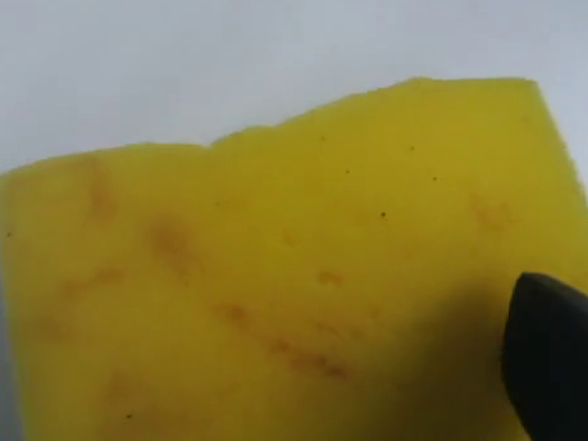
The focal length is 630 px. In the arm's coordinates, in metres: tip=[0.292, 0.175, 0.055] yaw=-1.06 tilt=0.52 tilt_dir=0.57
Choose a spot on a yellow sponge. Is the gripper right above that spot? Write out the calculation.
Yellow sponge: pixel (282, 273)
Where the gripper would land: (248, 346)
Error right in the picture ~ 0.007 m
Error up in the picture ~ 0.014 m
Picture right, in the arm's axes = (cos(yaw), sin(yaw)) = (cos(-1.06), sin(-1.06)) = (0.489, -0.872)
Picture up, in the arm's axes = (-sin(yaw), cos(yaw)) = (0.872, 0.489)
Move = error right * picture right + error up * picture up = 0.007 * (0.489, -0.872) + 0.014 * (0.872, 0.489) = (0.016, 0.001) m
Goal = tip + move = (0.292, 0.175) + (0.016, 0.001) = (0.308, 0.176) m
Distance to move = sqrt(0.016**2 + 0.001**2) = 0.016 m
Lined up (within 0.02 m)? 0.016 < 0.02, so yes
